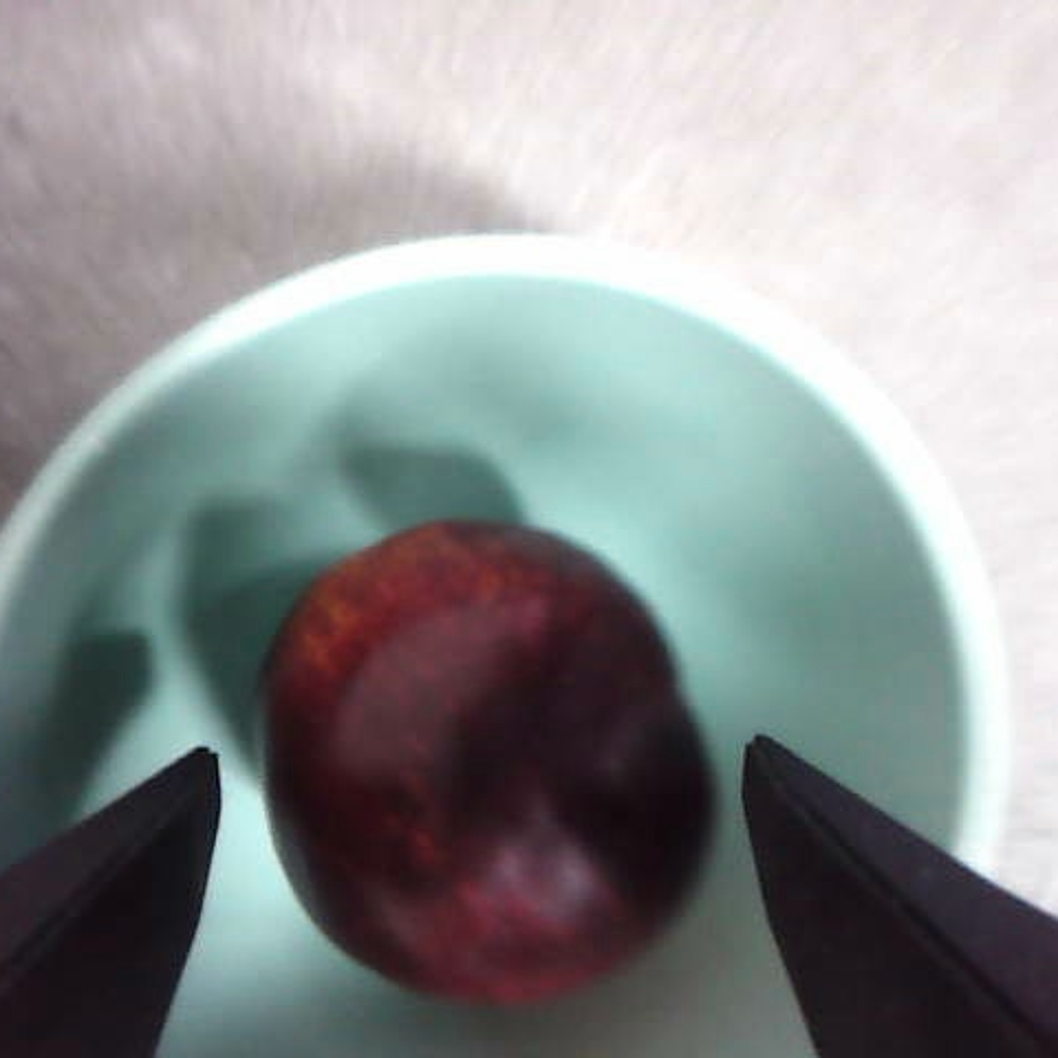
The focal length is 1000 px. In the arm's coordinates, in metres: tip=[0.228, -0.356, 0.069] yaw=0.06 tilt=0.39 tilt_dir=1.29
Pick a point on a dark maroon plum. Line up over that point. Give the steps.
Dark maroon plum: pixel (481, 761)
Spot straight below the gripper: (494, 771)
Gap right in the picture ~ -0.003 m
Gap up in the picture ~ 0.003 m
Picture right, in the arm's axes = (cos(yaw), sin(yaw)) = (cos(0.06), sin(0.06)) = (0.998, 0.060)
Picture up, in the arm's axes = (-sin(yaw), cos(yaw)) = (-0.060, 0.998)
Move = gap right * picture right + gap up * picture up = -0.003 * (0.998, 0.060) + 0.003 * (-0.060, 0.998) = (-0.003, 0.003) m
New position = tip + move = (0.228, -0.356) + (-0.003, 0.003) = (0.225, -0.353) m
Length of the move = sqrt((-0.003)**2 + 0.003**2) = 0.004 m
Lined up before moving (within 0.02 m)? 0.004 < 0.02, so yes
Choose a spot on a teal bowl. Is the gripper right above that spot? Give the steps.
Teal bowl: pixel (768, 474)
Spot straight below the gripper: (494, 771)
Gap right in the picture ~ 0.039 m
Gap up in the picture ~ 0.037 m
Picture right, in the arm's axes = (cos(yaw), sin(yaw)) = (cos(0.06), sin(0.06)) = (0.998, 0.060)
Picture up, in the arm's axes = (-sin(yaw), cos(yaw)) = (-0.060, 0.998)
Move = gap right * picture right + gap up * picture up = 0.039 * (0.998, 0.060) + 0.037 * (-0.060, 0.998) = (0.037, 0.039) m
New position = tip + move = (0.228, -0.356) + (0.037, 0.039) = (0.265, -0.317) m
Length of the move = sqrt(0.037**2 + 0.039**2) = 0.054 m
Lined up (within 0.02 m)? 0.054 >= 0.02, so no
